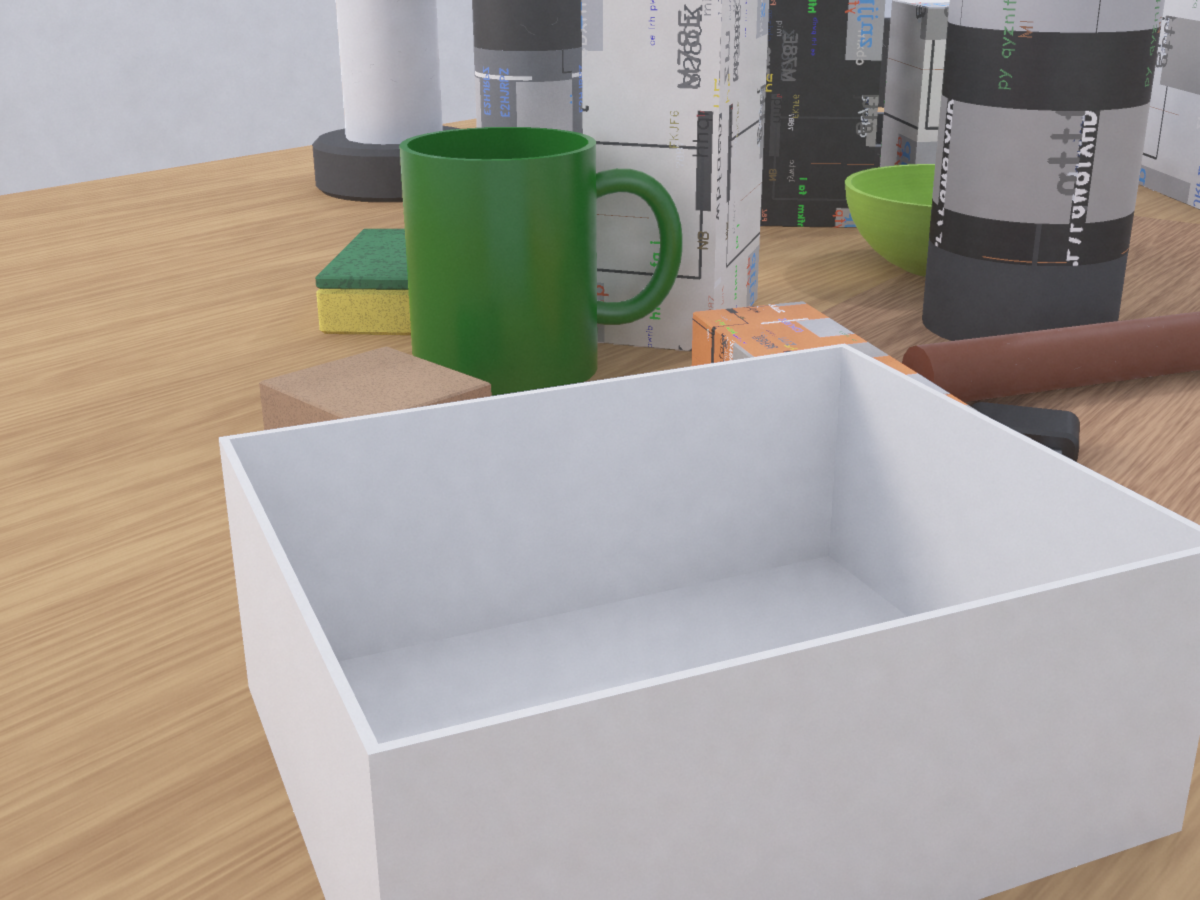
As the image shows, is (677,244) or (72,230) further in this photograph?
(72,230)

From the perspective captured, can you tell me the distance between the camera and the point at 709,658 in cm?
36.2

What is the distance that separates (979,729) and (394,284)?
42.0 centimetres

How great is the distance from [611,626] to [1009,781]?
13.4 centimetres

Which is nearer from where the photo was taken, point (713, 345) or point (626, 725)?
point (626, 725)

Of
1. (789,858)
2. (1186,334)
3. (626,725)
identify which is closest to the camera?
(626,725)

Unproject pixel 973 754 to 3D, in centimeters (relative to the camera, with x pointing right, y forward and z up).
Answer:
(7.2, 26.4, -5.9)

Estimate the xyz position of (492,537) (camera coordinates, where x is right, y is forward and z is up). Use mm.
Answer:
(-29, 367, -24)

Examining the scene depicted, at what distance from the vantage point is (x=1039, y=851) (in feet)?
0.927

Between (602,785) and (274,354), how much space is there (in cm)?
42.1

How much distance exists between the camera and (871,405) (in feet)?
1.255

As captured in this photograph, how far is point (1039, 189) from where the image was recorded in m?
0.576

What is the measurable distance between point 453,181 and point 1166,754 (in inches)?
13.37

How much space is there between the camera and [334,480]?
343 mm

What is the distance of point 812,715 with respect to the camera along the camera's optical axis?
0.797ft

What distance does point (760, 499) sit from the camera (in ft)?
1.310

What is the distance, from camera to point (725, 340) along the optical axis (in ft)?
1.648
